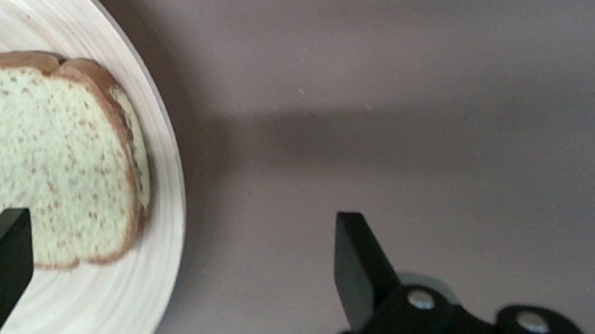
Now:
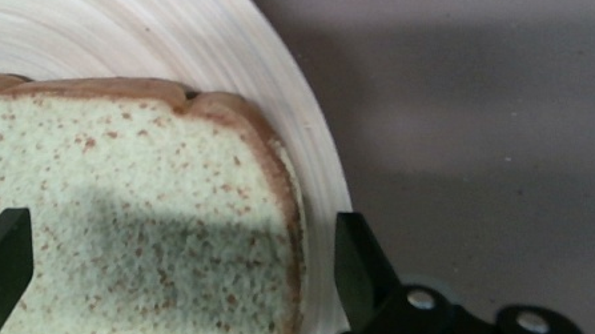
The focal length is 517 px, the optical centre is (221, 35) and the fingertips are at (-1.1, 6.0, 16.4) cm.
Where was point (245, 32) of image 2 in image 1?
[89, 17]
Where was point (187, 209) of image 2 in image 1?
[60, 139]
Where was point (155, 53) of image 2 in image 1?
[36, 33]
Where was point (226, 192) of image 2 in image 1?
[82, 126]
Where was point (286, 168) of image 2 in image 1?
[122, 107]
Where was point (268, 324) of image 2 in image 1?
[119, 210]
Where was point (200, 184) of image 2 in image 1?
[65, 122]
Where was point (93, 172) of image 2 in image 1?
out of view
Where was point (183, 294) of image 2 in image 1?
[64, 196]
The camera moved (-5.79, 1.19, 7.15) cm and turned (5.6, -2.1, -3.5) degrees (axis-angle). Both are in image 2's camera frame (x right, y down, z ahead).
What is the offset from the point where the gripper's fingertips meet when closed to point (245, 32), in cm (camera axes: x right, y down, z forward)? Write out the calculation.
In image 1: (89, 17)
Lens distortion: small
Corrected for the turn = (89, 17) rotated by (-5.6, 2.1, 3.5) degrees = (109, 60)
Disparity in x = 109 - 245 = -136 px
Pixels from centre = 109 - 221 = -112 px
Depth = (focal length * move right - pixels from centre * move ahead) / disparity = (517 * (-5.79) - (-112) * 7.15) / (-136) = (-2993.43 - (-800.8)) / (-136) = -2192.63 / (-136) = 16.1 cm
Right of the camera = (x - centre x) * depth / focal length = (245 - 221) * 16.1 / 517 = 0.7 cm
Down from the camera = (y - centre y) * depth / focal length = (32 - 35) * 16.1 / 517 = -0.1 cm
From the fingertips = (right, down, depth) - fingertips = (0.7, -0.1, 16.1) - (-1.1, 6.0, 16.4) = (1.8, -6.1, -0.3) cm
Is that point where the fingertips would close? no
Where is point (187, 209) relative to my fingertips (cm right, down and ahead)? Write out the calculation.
In image 1: (60, 139)
Lens distortion: small
Corrected for the turn = (60, 139) rotated by (-5.6, 2.1, 3.5) degrees = (69, 182)
Disparity in x = 69 - 187 = -118 px
Pixels from centre = 69 - 221 = -152 px
Depth = (focal length * move right - pixels from centre * move ahead) / disparity = (517 * (-5.79) - (-152) * 7.15) / (-118) = (-2993.43 - (-1086.8)) / (-118) = -1906.63 / (-118) = 16.2 cm
Right of the camera = (x - centre x) * depth / focal length = (187 - 221) * 16.2 / 517 = -1.1 cm
Down from the camera = (y - centre y) * depth / focal length = (209 - 35) * 16.2 / 517 = 5.5 cm
From the fingertips = (right, down, depth) - fingertips = (-1.1, 5.5, 16.2) - (-1.1, 6.0, 16.4) = (0.0, -0.5, -0.2) cm
Is that point where the fingertips would close? yes
